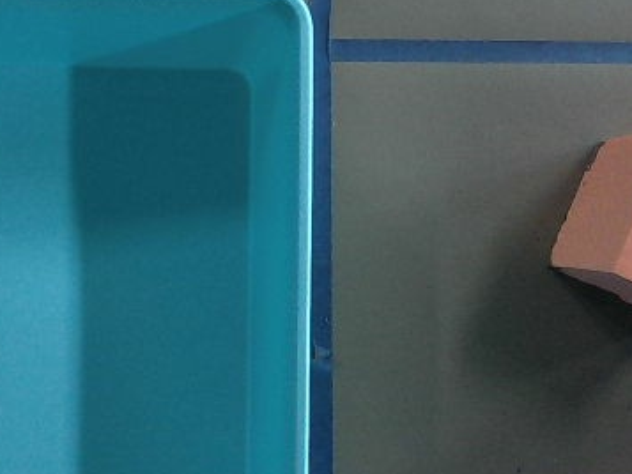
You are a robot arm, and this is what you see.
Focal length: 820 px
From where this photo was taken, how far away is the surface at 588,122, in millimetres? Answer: The depth is 386 millimetres.
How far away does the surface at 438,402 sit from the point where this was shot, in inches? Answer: About 15.0 inches.
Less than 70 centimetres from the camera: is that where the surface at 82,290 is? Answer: Yes.
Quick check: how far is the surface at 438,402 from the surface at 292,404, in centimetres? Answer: Approximately 12.5 centimetres.
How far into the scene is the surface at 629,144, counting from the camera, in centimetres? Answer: The depth is 36.0 centimetres.
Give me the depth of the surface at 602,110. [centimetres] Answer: Depth: 38.7 centimetres.
